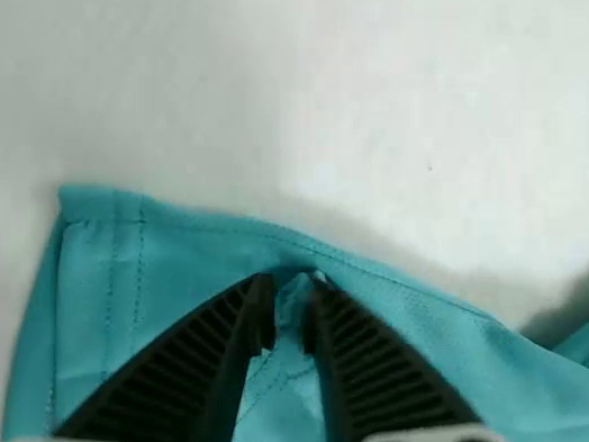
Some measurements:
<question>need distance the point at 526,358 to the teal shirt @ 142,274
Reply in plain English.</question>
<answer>The point at 526,358 and the teal shirt @ 142,274 are 118mm apart.</answer>
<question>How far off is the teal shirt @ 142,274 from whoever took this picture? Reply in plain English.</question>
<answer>The camera is separated from the teal shirt @ 142,274 by 145mm.</answer>
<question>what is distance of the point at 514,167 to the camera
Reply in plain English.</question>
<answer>The distance between the lens and the point at 514,167 is 159mm.</answer>
